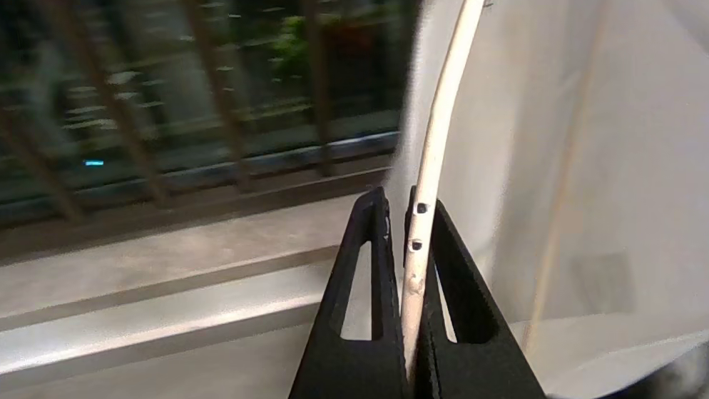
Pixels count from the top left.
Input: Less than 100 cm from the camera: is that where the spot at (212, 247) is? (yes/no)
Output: yes
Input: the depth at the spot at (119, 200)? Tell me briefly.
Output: Its depth is about 70.8 cm.
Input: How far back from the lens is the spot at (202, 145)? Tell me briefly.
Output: Close to 66.3 cm.
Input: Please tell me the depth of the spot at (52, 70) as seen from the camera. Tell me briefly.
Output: Close to 51.9 cm.
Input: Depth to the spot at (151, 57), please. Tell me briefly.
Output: That's 53.7 cm.
